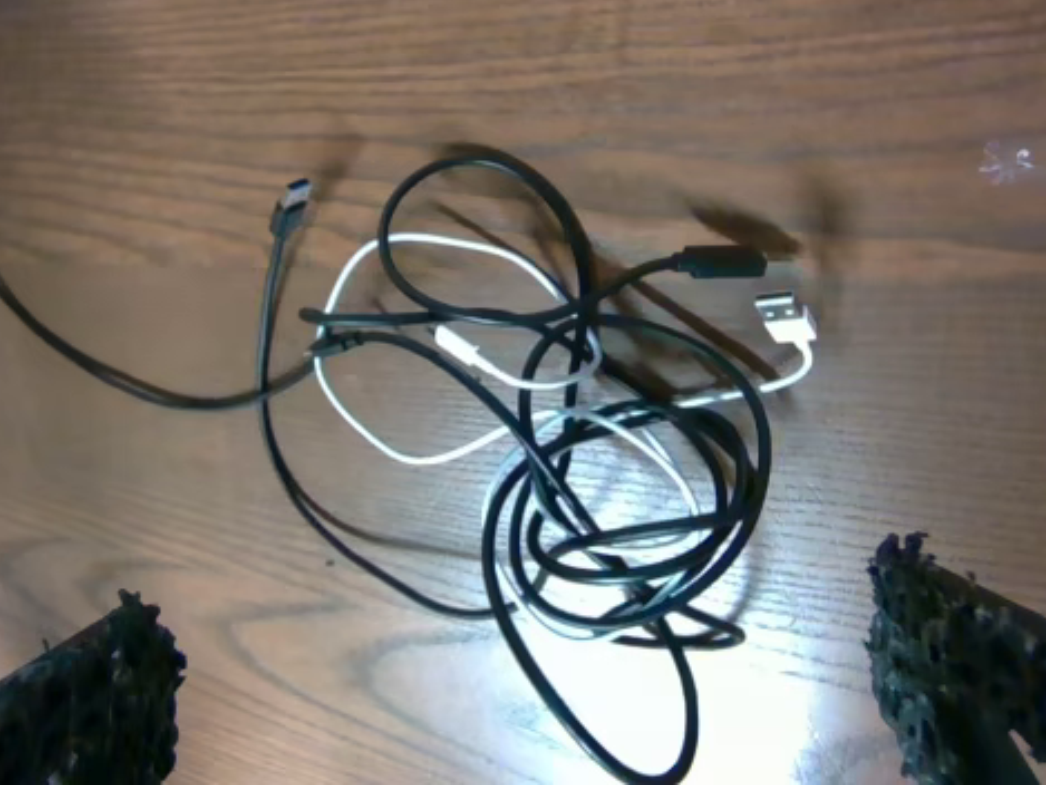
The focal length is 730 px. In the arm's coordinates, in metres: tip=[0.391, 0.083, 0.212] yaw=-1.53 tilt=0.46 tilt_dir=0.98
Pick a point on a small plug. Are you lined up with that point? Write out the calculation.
Small plug: pixel (790, 324)
Spot straight below the gripper: (696, 385)
Offset right in the image ≈ 0.034 m
Offset up in the image ≈ 0.030 m
Image right, in the arm's axes = (cos(yaw), sin(yaw)) = (cos(-1.53), sin(-1.53)) = (0.041, -0.999)
Image up, in the arm's axes = (-sin(yaw), cos(yaw)) = (0.999, 0.041)
Move = offset right × image right + offset up × image up = 0.034 × (0.041, -0.999) + 0.030 × (0.999, 0.041) = (0.031, -0.033) m
Target = tip + move = (0.391, 0.083) + (0.031, -0.033) = (0.422, 0.050) m
Distance to move = √(0.031² + (-0.033)²) = 0.045 m
Lined up (within 0.02 m)? 0.045 ≥ 0.02, so no
